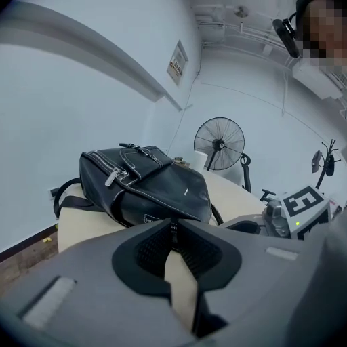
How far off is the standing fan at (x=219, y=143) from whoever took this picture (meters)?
The standing fan at (x=219, y=143) lies at roughly 1.371 m from the camera.
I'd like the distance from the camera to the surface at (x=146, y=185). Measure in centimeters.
In camera coordinates, the surface at (x=146, y=185) has a depth of 19.3 cm.
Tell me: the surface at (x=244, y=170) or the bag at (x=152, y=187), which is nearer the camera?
From the camera's viewpoint, the closer of the surface at (x=244, y=170) and the bag at (x=152, y=187) is the bag at (x=152, y=187).
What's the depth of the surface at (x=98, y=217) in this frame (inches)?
The surface at (x=98, y=217) lies at roughly 7.4 in from the camera.
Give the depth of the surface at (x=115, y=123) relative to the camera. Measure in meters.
Looking through the camera, the surface at (x=115, y=123) is about 0.808 m away.
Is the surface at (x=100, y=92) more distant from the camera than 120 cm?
nope
